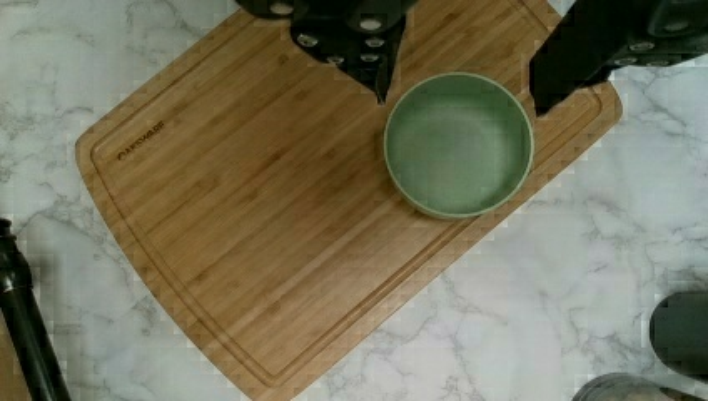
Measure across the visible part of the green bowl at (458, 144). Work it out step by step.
Real size: about 11.6 cm
Edge pixels: (425, 79), (490, 209)
Size in the image = sqrt((490 - 425)^2 + (209 - 79)^2) = 145 px
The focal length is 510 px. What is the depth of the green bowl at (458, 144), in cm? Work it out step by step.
Distance from the camera = focal length * real size / size in the image = 510 * 11.6 / 145 = 40.8 cm
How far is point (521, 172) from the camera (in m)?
0.394
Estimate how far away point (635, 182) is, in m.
0.452
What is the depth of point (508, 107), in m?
0.420
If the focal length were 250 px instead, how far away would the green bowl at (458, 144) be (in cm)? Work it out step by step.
Distance from the camera = focal length * real size / size in the image = 250 * 11.6 / 145 = 20.0 cm
